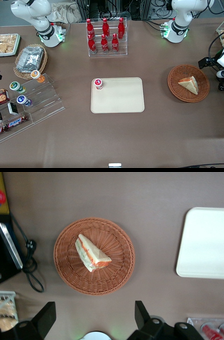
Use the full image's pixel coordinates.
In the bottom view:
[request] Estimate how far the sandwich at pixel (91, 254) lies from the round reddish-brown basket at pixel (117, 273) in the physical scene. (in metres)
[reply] 0.158
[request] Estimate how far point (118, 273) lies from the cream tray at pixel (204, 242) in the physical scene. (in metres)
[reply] 0.351
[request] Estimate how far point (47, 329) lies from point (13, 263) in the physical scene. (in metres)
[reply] 0.488
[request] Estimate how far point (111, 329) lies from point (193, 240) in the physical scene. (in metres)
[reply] 0.531
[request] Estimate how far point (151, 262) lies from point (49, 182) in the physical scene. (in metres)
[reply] 0.470
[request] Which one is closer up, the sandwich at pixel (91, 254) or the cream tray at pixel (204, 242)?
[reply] sandwich
